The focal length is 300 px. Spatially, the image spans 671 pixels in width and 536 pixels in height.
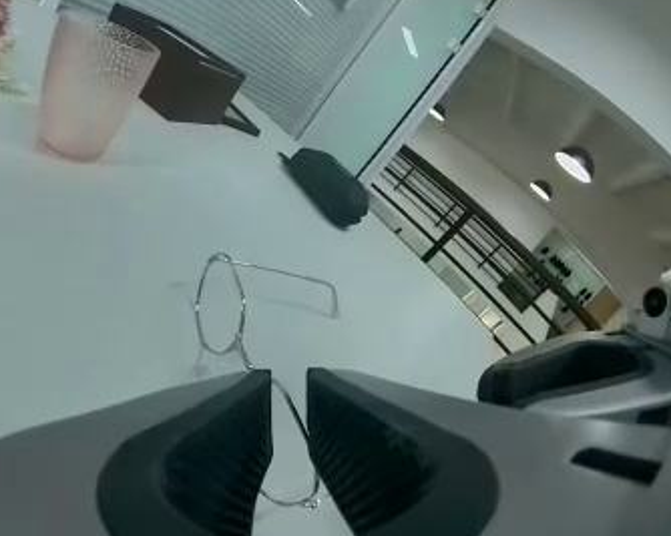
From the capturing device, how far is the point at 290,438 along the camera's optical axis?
151 mm

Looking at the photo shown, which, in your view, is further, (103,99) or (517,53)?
(517,53)

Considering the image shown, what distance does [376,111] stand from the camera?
1682mm

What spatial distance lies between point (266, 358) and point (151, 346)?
0.068 m

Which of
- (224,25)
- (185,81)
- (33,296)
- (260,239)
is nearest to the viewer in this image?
(33,296)

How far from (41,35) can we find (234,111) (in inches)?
14.80

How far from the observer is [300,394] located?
0.175m

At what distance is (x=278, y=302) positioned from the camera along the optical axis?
0.223 metres

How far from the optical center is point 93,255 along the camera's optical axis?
134 mm

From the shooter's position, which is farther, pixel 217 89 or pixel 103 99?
pixel 217 89

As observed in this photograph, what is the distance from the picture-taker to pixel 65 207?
0.448 feet

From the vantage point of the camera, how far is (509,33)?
1.679m

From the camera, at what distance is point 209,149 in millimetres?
341

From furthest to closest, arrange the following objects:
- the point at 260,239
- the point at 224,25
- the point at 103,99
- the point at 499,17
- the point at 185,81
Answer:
the point at 499,17
the point at 224,25
the point at 185,81
the point at 260,239
the point at 103,99

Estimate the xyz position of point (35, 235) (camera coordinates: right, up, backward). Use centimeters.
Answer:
(-15.6, 1.2, -11.2)

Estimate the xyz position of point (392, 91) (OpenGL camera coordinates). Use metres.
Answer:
(0.373, 1.046, -1.637)

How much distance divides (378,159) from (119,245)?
2.143 metres

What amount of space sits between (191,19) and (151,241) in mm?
819

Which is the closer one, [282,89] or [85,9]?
[85,9]

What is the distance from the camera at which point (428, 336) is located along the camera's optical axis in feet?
1.195

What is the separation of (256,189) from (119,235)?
0.206 meters

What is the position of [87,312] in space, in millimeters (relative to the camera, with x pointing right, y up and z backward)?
(-114, -25, -114)

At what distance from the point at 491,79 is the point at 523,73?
1.712ft
